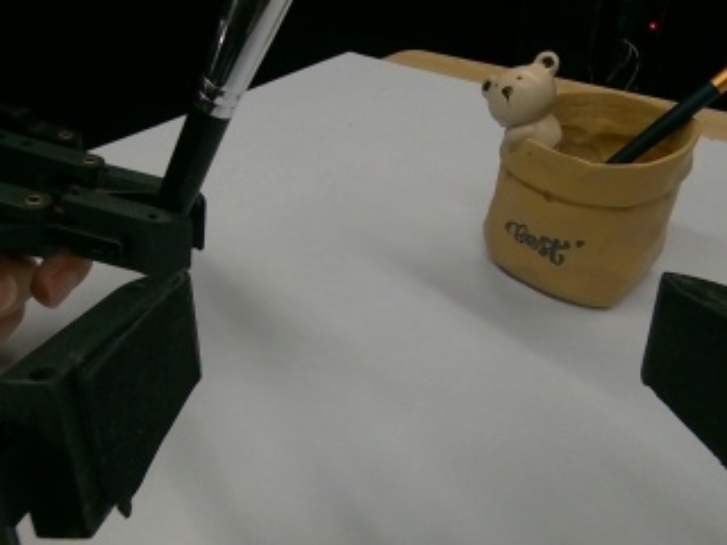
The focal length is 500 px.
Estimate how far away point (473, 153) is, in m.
0.364
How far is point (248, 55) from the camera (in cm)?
13.4
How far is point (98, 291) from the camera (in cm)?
28.2
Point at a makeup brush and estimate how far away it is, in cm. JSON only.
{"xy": [630, 151], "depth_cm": 21.2}
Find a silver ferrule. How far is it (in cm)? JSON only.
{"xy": [241, 55], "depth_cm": 13.3}
